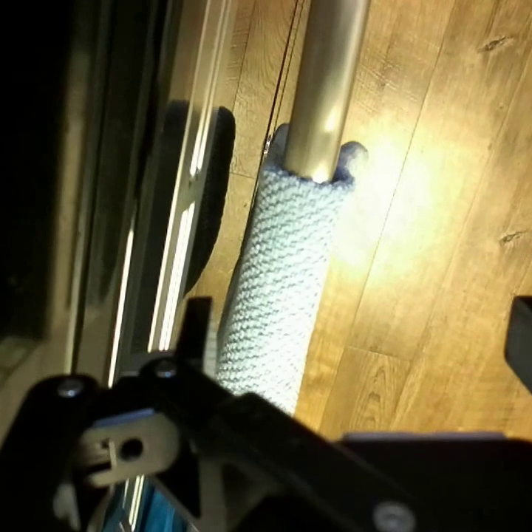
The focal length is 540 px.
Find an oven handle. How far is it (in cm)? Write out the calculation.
Location: (326, 81)
Edges: (297, 82), (351, 92)
Apparent size = √((351 − 297)² + (92 − 82)²) = 55 px
Physical size ≈ 2.2 cm
Distance = focal length × physical size / apparent size = 540 × 2.2 / 55 = 21.6 cm
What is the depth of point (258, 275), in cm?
25.1
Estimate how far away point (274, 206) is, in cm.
23.8
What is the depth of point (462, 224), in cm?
108.7
